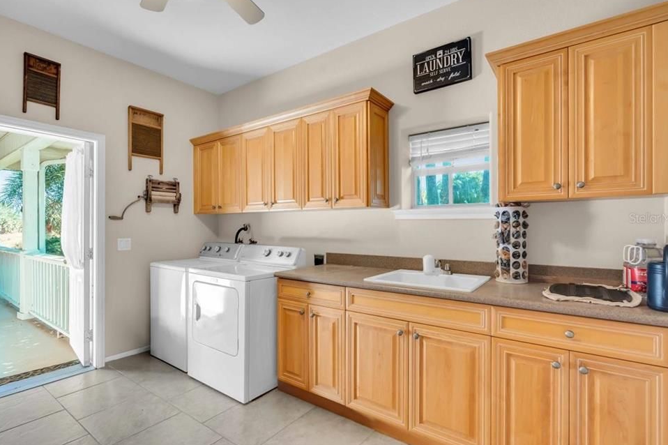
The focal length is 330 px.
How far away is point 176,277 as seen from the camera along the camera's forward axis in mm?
2931

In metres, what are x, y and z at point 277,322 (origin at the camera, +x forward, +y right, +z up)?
(2.52, -0.43, -0.77)

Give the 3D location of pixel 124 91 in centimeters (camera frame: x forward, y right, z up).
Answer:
(314, -204, 127)

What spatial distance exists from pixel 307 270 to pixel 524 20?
2.27 meters

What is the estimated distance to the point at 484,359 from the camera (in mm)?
1668

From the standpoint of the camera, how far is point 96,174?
296cm

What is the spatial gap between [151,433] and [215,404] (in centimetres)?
43

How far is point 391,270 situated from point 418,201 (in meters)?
0.58

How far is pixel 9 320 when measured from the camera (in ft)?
13.6

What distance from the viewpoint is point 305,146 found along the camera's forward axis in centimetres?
275

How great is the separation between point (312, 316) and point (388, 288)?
662 millimetres

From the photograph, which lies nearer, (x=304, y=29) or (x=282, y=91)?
(x=304, y=29)

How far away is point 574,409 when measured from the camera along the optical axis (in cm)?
146

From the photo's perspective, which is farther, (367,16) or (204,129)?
(204,129)

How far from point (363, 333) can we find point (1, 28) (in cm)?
345

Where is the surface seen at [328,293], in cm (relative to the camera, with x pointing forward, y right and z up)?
(223, -4, -48)

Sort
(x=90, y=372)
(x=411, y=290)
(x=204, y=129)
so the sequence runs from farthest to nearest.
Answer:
(x=204, y=129), (x=90, y=372), (x=411, y=290)

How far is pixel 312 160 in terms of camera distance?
2.72m

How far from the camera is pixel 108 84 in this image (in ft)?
9.91

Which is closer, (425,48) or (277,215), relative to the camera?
(425,48)

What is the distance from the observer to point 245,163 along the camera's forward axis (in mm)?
3221

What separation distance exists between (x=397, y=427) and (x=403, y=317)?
0.66 metres

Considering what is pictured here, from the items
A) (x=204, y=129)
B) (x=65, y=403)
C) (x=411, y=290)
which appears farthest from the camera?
(x=204, y=129)
